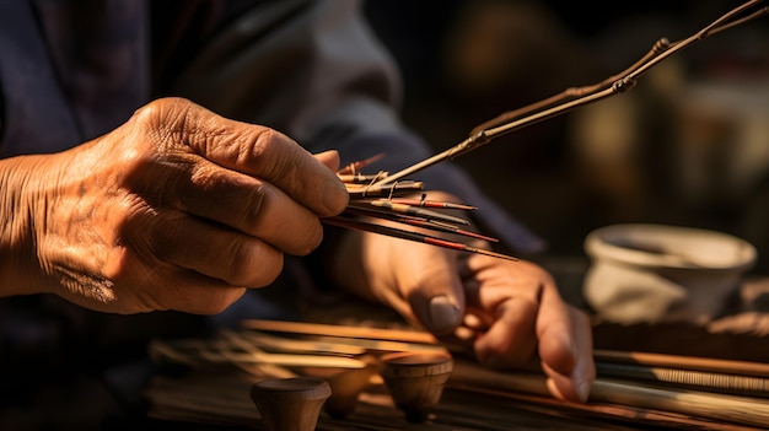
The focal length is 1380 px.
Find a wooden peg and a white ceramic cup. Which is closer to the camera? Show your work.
Wooden peg: pixel (417, 381), depth ≈ 56.7 cm
White ceramic cup: pixel (662, 273), depth ≈ 71.0 cm
Compare the depths: 56.7 < 71.0
Closer to the camera: wooden peg
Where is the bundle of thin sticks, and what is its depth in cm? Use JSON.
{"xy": [404, 211], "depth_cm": 55.3}
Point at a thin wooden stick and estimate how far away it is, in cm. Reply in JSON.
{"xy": [412, 236], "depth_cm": 55.3}
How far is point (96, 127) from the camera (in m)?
0.718
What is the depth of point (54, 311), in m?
0.700
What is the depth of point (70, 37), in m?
0.710
